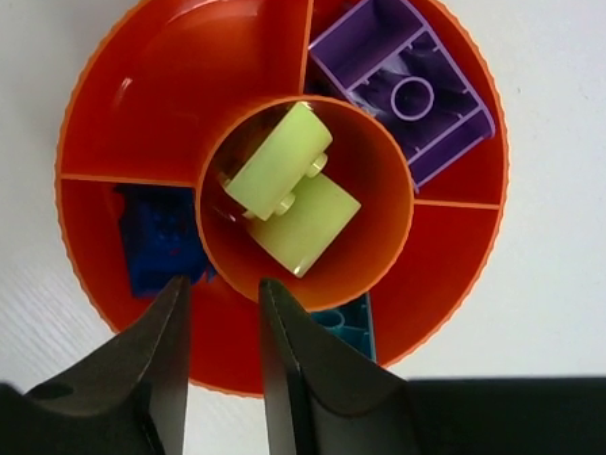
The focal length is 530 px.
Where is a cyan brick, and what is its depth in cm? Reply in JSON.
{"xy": [346, 320], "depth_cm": 18.5}
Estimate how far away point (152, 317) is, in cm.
11.0
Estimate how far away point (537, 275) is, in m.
0.292
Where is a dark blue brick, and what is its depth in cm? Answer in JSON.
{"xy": [153, 239], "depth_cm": 21.1}
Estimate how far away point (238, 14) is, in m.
0.229
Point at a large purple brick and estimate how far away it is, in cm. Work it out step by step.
Location: (403, 87)
Edges: (348, 12), (457, 158)
Size in the image = √((457 − 348)² + (158 − 12)²) = 182 px
Real size ≈ 6.1 cm
Distance from the camera = focal length × real size / size in the image = 530 × 6.1 / 182 = 17.8 cm
